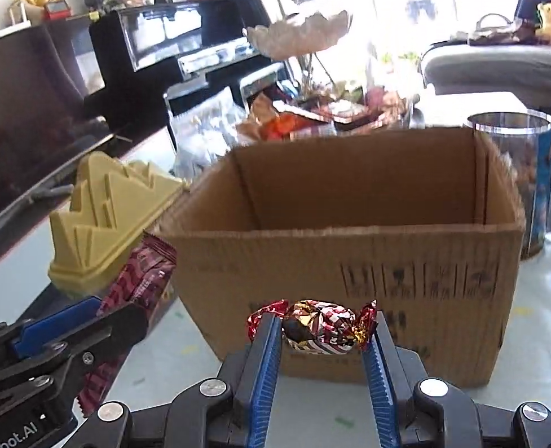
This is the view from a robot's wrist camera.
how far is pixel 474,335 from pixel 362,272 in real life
81 millimeters
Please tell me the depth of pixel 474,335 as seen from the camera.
170 millimeters
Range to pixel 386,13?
3333 millimeters
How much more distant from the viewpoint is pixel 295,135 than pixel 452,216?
198 millimeters
